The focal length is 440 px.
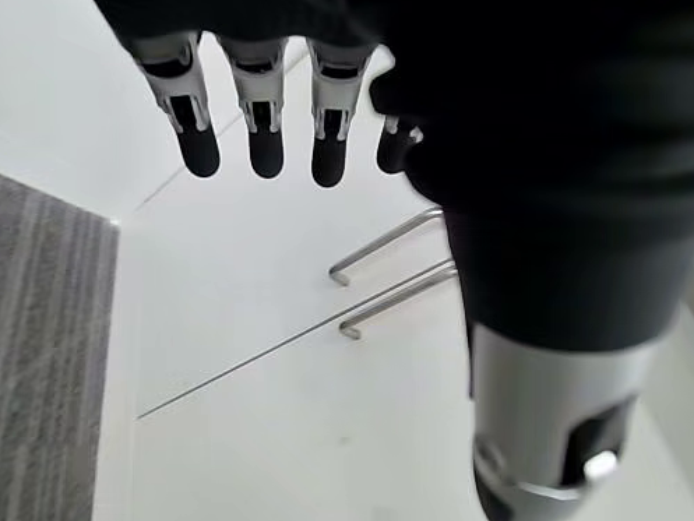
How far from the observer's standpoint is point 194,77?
0.135 m

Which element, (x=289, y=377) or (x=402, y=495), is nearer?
(x=402, y=495)

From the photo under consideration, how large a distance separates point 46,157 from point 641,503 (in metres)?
0.869

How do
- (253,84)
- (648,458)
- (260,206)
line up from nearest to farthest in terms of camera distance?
(253,84) → (648,458) → (260,206)

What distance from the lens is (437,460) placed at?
344 mm

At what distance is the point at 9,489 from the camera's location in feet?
1.695

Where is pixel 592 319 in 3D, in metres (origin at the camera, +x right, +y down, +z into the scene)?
(0.035, 0.008, 0.063)

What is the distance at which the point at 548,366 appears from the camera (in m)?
0.070

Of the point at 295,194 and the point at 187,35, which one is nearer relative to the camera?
the point at 187,35

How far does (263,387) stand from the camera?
0.485 meters

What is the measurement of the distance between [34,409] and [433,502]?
0.550 meters

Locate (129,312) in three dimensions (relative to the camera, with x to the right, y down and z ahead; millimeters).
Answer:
(-372, 89, 730)

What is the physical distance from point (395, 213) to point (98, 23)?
1.562 ft

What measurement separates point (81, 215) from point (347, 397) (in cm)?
65.0

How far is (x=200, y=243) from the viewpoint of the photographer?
0.662 meters

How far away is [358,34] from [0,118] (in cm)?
79.4

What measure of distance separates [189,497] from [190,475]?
0.023 metres

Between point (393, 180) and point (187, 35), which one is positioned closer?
point (187, 35)

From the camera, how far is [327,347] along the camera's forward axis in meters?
0.449

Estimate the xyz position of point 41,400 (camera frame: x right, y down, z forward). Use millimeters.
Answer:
(-427, 195, 593)

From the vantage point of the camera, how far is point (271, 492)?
431 millimetres

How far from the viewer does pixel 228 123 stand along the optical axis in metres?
0.732

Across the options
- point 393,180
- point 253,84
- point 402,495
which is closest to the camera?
point 253,84
